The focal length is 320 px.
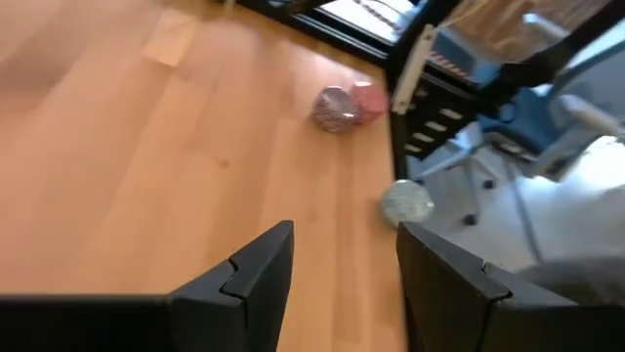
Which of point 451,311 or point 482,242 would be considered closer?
point 451,311

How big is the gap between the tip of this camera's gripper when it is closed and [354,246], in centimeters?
28.4

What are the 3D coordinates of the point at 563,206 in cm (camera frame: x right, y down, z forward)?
(186.0, 20.6, 234.0)

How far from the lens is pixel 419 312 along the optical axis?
87mm

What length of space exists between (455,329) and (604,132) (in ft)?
5.076

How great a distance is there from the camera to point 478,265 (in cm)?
7.1

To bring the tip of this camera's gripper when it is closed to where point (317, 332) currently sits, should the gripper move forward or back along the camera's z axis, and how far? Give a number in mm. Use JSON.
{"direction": "forward", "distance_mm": 207}

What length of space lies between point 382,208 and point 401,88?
0.249m

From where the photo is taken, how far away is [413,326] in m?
0.366

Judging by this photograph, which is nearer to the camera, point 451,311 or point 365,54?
point 451,311

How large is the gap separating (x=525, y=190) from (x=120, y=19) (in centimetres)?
257.2

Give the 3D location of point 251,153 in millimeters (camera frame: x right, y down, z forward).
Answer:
(-78, -32, 388)

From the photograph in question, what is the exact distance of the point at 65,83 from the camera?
33.1 cm

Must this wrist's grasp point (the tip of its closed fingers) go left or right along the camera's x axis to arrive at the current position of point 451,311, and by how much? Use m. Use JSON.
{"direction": "right", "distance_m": 0.021}

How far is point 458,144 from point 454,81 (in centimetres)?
130.8

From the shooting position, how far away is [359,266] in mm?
375

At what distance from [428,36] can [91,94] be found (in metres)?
0.504

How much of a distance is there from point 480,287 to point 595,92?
6.125 feet

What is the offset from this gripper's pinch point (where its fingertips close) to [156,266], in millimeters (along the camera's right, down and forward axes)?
(-154, 60, 174)

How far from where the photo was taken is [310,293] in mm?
332

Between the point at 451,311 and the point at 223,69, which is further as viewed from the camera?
the point at 223,69

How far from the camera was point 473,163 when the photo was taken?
6.821ft

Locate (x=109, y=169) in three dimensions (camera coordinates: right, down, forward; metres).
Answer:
(-0.202, -0.009, 0.308)

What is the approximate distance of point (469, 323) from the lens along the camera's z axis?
0.064 metres

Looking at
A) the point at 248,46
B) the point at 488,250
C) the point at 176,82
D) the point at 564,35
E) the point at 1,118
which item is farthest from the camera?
the point at 488,250

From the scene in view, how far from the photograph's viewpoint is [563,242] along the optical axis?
7.012 ft

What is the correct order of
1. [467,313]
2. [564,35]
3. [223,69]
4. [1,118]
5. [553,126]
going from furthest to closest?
[553,126], [564,35], [223,69], [1,118], [467,313]
